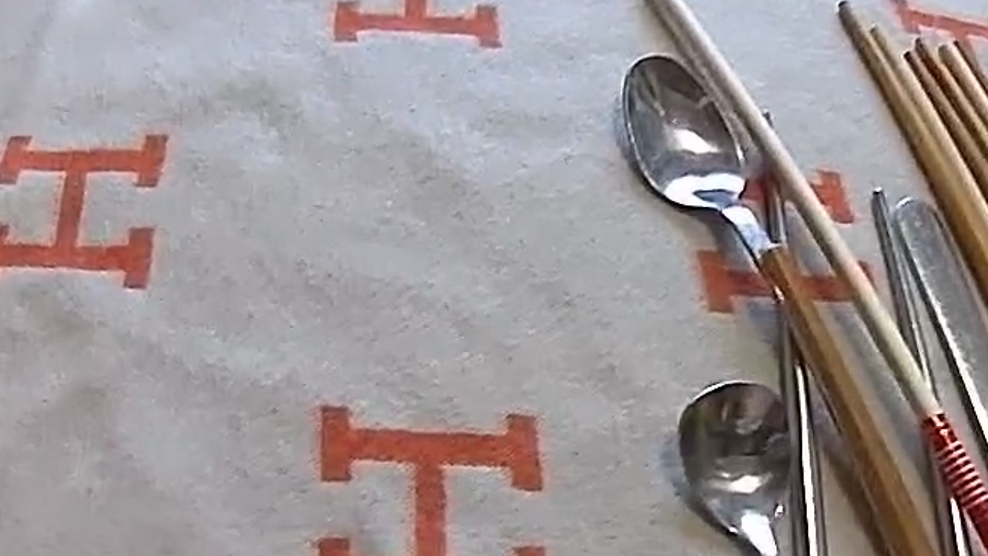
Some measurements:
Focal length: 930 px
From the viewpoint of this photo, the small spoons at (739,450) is 0.19 meters away.
